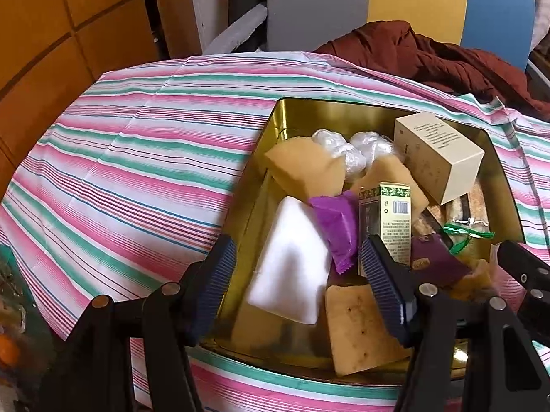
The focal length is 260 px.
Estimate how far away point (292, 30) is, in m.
0.88
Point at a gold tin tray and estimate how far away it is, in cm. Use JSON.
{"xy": [304, 109], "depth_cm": 30.9}
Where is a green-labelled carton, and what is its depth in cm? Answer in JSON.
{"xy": [394, 221], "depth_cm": 17.2}
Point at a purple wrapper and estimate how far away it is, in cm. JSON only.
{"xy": [340, 223], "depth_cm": 19.0}
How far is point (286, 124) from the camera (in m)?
0.33
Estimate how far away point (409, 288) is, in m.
0.08
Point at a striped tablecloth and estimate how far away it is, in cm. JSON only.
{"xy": [138, 150], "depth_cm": 33.0}
